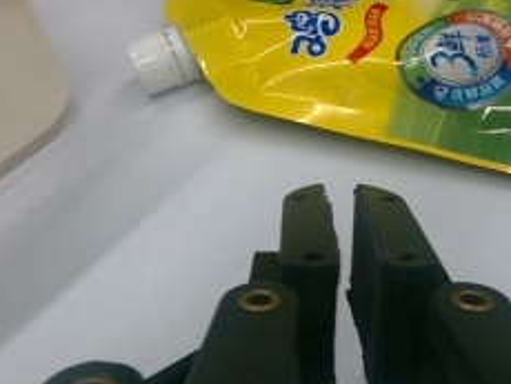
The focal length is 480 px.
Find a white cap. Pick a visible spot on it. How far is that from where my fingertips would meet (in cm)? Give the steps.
Where the fingertips would meet: pixel (330, 228), depth ≈ 10.8 cm
White cap: pixel (163, 58), depth ≈ 17.6 cm
Ahead = object depth - fingertip depth = 17.6 - 10.8 = 6.8 cm
Right of the fingertips ≈ -5.8 cm
Down from the fingertips ≈ -6.5 cm
Total distance = sqrt(ahead^2 + right^2 + down^2) = sqrt(6.8^2 + (-5.8)^2 + (-6.5)^2) = 11.1 cm
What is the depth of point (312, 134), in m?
0.174
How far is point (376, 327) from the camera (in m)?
0.086
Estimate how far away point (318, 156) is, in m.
0.168
